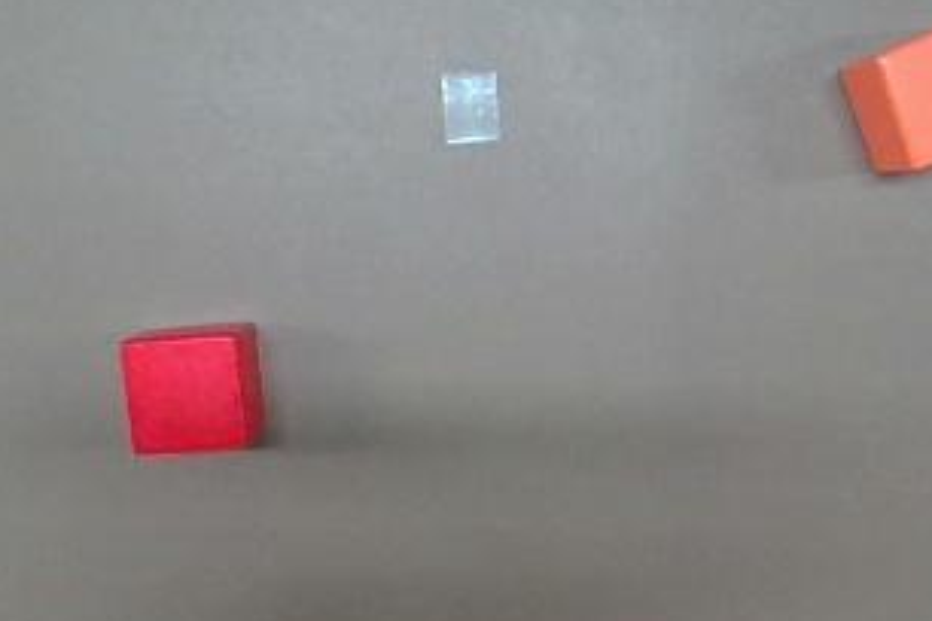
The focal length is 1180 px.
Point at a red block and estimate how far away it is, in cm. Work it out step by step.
Pixel: (190, 382)
Edges: (126, 396), (260, 383)
Span in pixels = sqrt((260 - 126)**2 + (396 - 383)**2) = 135 px
Real span ~ 5.6 cm
Distance from the camera = focal length * real span / span in pixels = 1180 * 5.6 / 135 = 48.9 cm
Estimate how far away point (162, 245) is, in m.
0.527
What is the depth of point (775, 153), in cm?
52.4
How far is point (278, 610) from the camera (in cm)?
56.0
